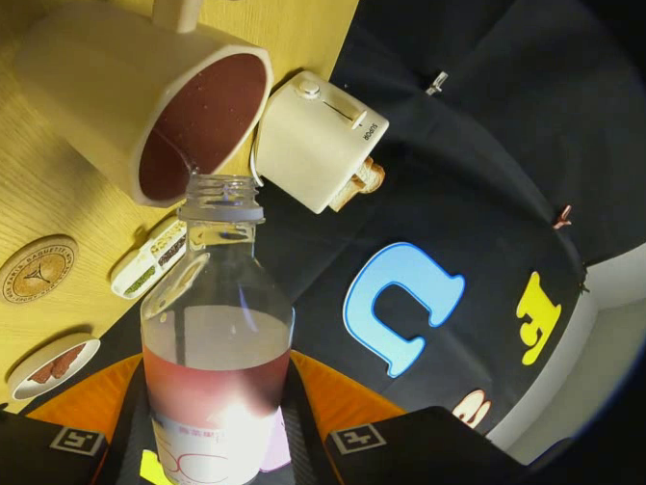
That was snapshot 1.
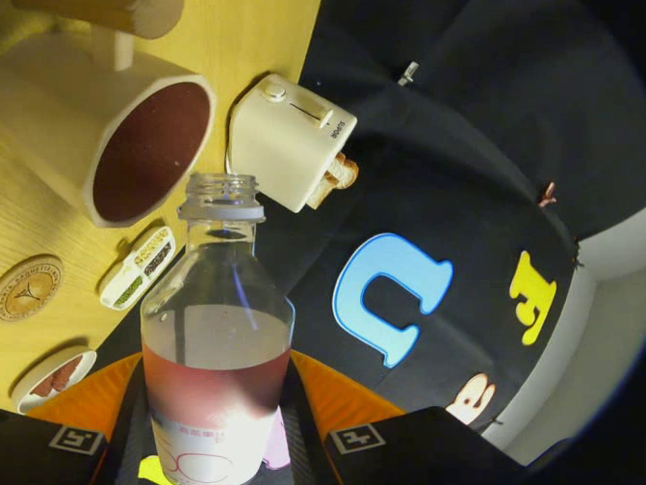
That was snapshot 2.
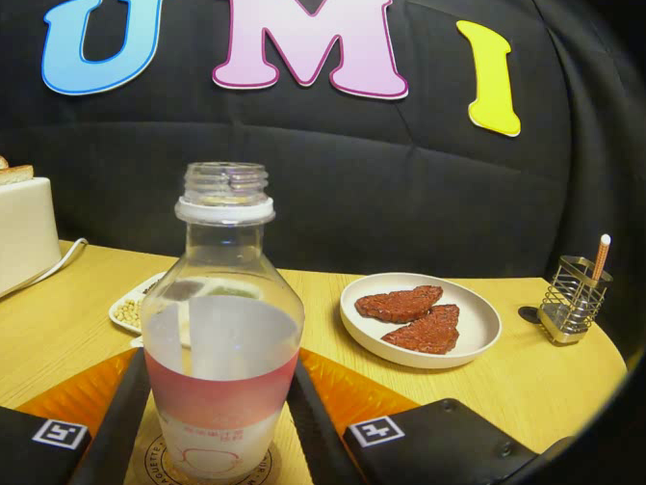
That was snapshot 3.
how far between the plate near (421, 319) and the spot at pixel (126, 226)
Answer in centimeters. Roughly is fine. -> 52 centimeters
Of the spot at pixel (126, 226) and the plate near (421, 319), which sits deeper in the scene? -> the spot at pixel (126, 226)
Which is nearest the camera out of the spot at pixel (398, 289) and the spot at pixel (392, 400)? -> the spot at pixel (392, 400)
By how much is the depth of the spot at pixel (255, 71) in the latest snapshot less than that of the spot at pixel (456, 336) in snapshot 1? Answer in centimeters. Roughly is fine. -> 34 centimeters
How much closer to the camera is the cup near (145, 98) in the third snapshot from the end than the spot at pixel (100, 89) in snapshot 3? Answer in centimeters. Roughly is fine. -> 35 centimeters
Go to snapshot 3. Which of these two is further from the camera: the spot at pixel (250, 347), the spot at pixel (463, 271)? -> the spot at pixel (463, 271)
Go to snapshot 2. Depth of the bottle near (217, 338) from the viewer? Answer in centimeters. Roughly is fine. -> 9 centimeters
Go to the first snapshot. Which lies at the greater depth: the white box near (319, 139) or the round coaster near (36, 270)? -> the white box
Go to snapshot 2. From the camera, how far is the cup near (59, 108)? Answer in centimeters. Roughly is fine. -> 6 centimeters
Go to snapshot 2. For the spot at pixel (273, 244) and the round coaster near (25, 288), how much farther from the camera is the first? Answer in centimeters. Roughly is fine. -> 53 centimeters
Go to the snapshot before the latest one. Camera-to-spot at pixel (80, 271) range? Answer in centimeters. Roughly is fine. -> 26 centimeters
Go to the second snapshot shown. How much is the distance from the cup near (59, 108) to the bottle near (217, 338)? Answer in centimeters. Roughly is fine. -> 10 centimeters
